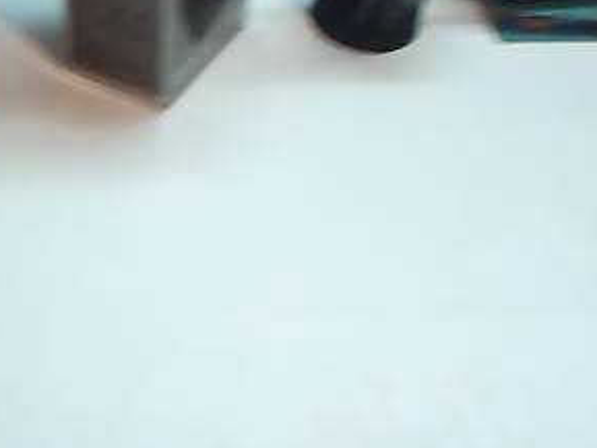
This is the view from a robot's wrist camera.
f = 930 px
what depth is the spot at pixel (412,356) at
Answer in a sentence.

It's 50.9 cm away.

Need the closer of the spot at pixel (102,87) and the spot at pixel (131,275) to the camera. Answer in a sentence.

That would be the spot at pixel (131,275).

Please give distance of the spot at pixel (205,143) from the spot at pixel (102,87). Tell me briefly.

Roughly 8.9 cm.

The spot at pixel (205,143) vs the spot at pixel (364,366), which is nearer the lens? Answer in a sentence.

The spot at pixel (364,366) is the nearer one.

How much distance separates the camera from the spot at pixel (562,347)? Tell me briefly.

About 52.7 cm from the camera.

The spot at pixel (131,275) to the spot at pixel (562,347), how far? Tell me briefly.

Around 23.4 cm.

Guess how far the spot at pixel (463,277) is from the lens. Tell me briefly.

55.2 cm.

